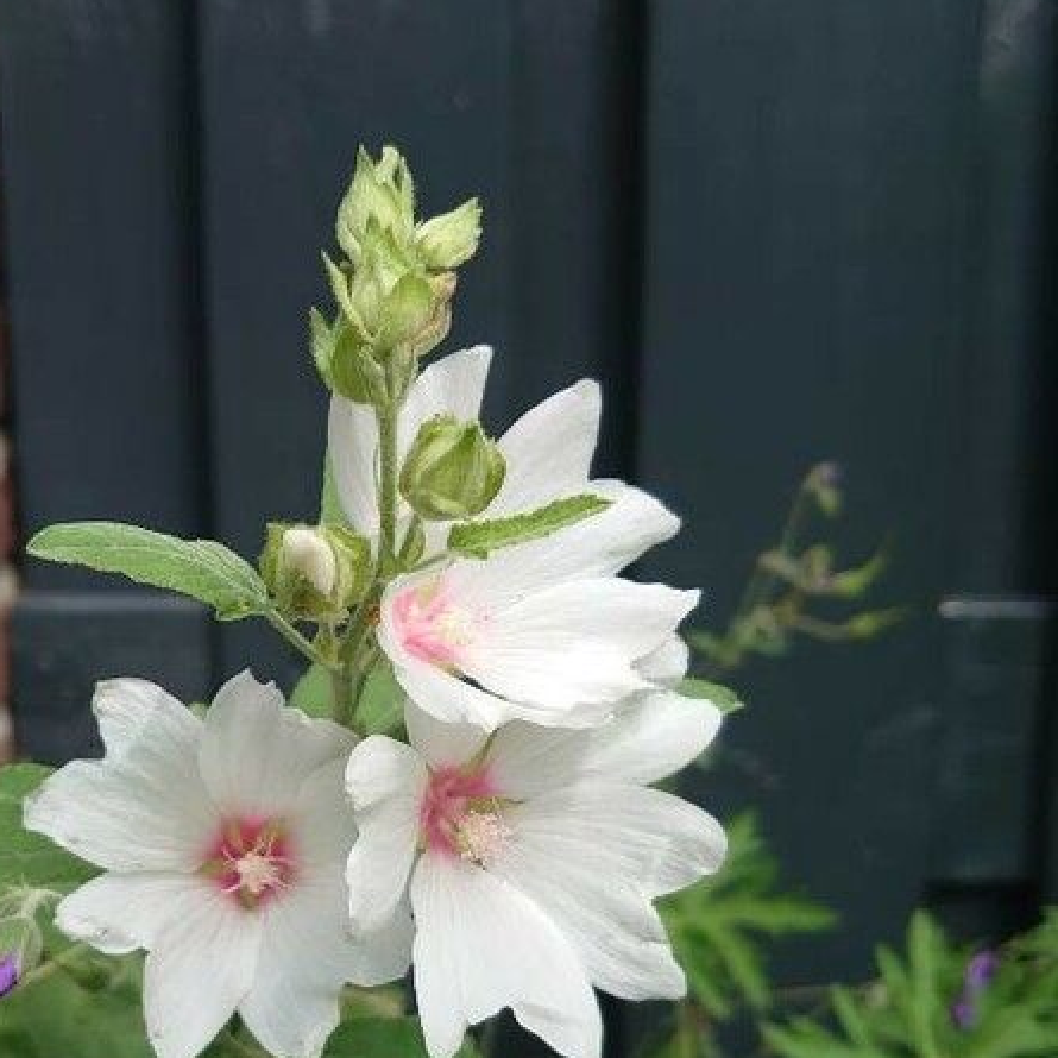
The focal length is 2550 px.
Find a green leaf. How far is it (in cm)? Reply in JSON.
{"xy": [160, 562], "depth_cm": 48.7}
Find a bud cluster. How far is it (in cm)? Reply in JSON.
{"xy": [388, 279], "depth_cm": 47.7}
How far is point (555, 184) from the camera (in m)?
0.933
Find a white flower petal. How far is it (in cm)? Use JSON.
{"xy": [493, 961], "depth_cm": 49.3}
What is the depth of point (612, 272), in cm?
94.3
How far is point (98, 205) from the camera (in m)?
0.911
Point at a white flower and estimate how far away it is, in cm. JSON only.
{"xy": [215, 864], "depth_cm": 52.0}
